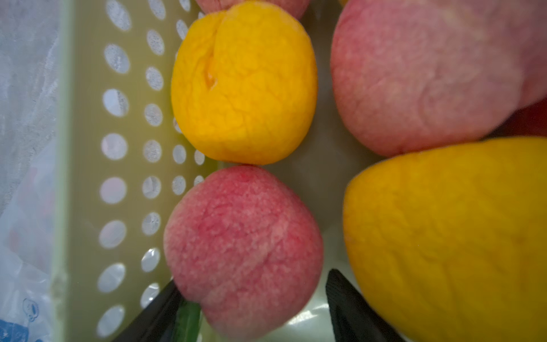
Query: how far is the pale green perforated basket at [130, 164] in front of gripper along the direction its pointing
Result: 0.8 cm.
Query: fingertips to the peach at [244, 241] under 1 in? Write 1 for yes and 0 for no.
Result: 0
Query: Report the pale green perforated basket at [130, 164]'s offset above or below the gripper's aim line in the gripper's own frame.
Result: Up 5.5 cm.
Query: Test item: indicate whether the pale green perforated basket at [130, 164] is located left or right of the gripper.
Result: Left.
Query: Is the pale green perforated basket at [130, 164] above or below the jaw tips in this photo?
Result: Above.
